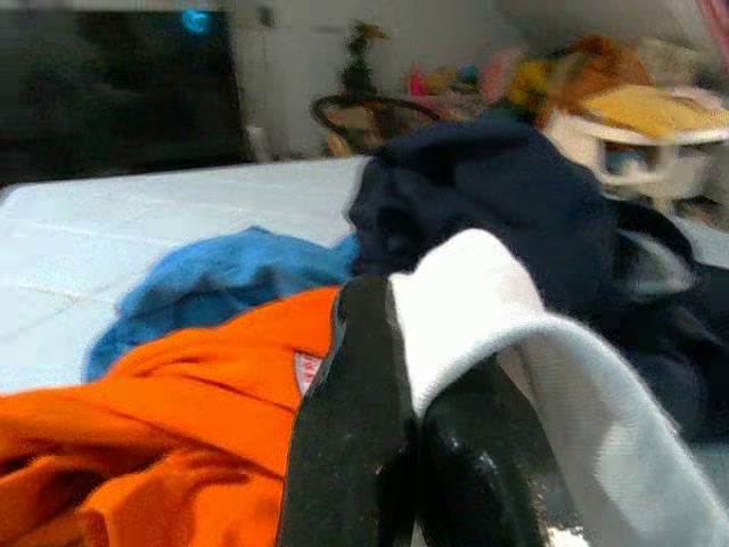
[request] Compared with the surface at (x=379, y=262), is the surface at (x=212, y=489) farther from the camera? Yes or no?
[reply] no
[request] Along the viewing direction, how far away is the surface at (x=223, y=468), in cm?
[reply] roughly 14.9 centimetres
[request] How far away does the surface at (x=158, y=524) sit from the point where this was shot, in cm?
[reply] roughly 13.4 centimetres
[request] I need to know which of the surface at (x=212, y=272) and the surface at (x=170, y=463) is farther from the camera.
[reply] the surface at (x=212, y=272)
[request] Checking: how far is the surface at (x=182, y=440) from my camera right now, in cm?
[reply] roughly 15.0 centimetres
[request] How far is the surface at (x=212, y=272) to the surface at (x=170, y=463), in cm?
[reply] roughly 11.9 centimetres
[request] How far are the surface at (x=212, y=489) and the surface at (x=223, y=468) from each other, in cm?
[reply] roughly 0.7 centimetres
